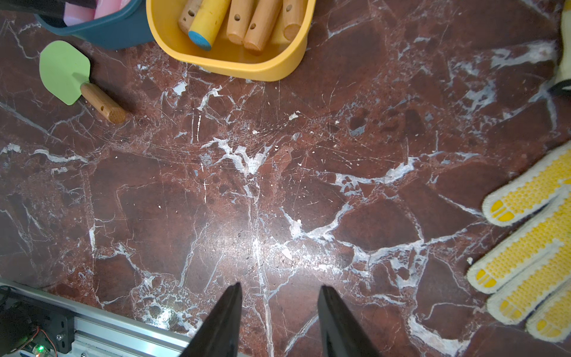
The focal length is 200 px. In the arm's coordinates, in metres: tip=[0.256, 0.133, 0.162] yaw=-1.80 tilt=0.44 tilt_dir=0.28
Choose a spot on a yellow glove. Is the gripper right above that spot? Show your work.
Yellow glove: at (514, 269)
Where the gripper would land: (308, 213)
Error right in the picture ≈ 0.209 m
Error up in the picture ≈ -0.043 m
Picture right, in the arm's axes = (cos(yaw), sin(yaw)) = (cos(-1.80), sin(-1.80)) = (-0.227, -0.974)
Picture up, in the arm's axes = (-sin(yaw), cos(yaw)) = (0.974, -0.227)
Move = error right * picture right + error up * picture up = 0.209 * (-0.227, -0.974) + (-0.043) * (0.974, -0.227) = (-0.089, -0.194) m
Goal = tip + move = (0.256, 0.133) + (-0.089, -0.194) = (0.167, -0.061) m
Length of the move = sqrt((-0.089)^2 + (-0.194)^2) = 0.213 m
Lined up (within 0.02 m)? 0.213 >= 0.02, so no
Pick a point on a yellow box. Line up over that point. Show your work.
Yellow box: at (161, 16)
Where the gripper would land: (308, 213)
Error right in the picture ≈ -0.148 m
Error up in the picture ≈ 0.197 m
Picture right, in the arm's axes = (cos(yaw), sin(yaw)) = (cos(-1.80), sin(-1.80)) = (-0.227, -0.974)
Picture up, in the arm's axes = (-sin(yaw), cos(yaw)) = (0.974, -0.227)
Move = error right * picture right + error up * picture up = -0.148 * (-0.227, -0.974) + 0.197 * (0.974, -0.227) = (0.225, 0.099) m
Goal = tip + move = (0.256, 0.133) + (0.225, 0.099) = (0.481, 0.232) m
Length of the move = sqrt(0.225^2 + 0.099^2) = 0.246 m
Lined up before moving (within 0.02 m)? 0.246 >= 0.02, so no
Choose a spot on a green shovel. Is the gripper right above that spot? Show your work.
Green shovel: at (64, 65)
Where the gripper would land: (308, 213)
Error right in the picture ≈ -0.365 m
Error up in the picture ≈ 0.192 m
Picture right, in the arm's axes = (cos(yaw), sin(yaw)) = (cos(-1.80), sin(-1.80)) = (-0.227, -0.974)
Picture up, in the arm's axes = (-sin(yaw), cos(yaw)) = (0.974, -0.227)
Move = error right * picture right + error up * picture up = -0.365 * (-0.227, -0.974) + 0.192 * (0.974, -0.227) = (0.270, 0.312) m
Goal = tip + move = (0.256, 0.133) + (0.270, 0.312) = (0.526, 0.445) m
Length of the move = sqrt(0.270^2 + 0.312^2) = 0.413 m
Lined up (within 0.02 m)? 0.413 >= 0.02, so no
